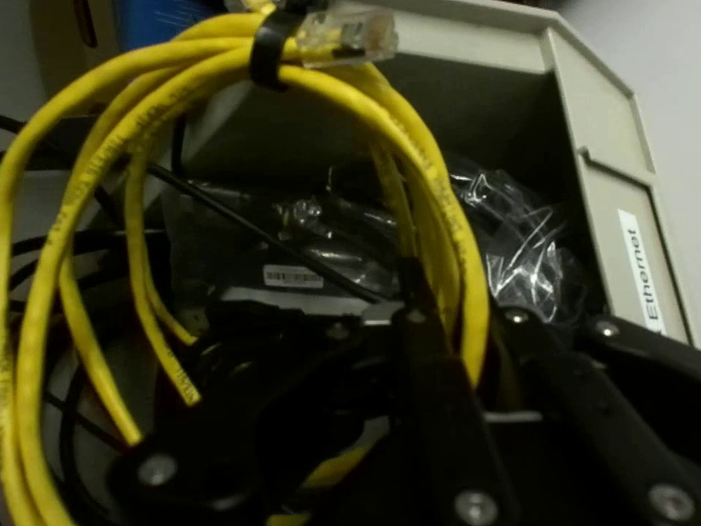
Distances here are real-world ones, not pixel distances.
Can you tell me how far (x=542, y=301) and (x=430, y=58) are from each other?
9.6 centimetres

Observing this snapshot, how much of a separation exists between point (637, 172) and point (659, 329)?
0.060 metres

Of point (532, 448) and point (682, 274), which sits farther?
point (682, 274)

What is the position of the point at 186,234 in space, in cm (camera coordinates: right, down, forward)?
(-7.9, -1.3, 25.7)

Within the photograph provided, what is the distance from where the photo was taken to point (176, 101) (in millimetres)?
137

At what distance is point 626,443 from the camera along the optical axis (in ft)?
0.253

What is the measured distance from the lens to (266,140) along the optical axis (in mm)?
225

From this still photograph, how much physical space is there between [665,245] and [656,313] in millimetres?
33

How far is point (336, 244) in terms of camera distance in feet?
0.816

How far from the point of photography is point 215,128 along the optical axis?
0.704 feet

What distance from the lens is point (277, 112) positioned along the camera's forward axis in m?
0.206

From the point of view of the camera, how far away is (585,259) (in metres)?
0.200

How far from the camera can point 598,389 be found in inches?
3.57

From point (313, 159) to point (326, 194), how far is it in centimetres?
1.8

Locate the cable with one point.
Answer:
(52, 219)

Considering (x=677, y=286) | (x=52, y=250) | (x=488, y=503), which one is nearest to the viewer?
(x=488, y=503)

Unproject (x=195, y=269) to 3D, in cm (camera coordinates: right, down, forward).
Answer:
(-7.4, 0.3, 25.7)

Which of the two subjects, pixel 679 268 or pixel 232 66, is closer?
pixel 232 66
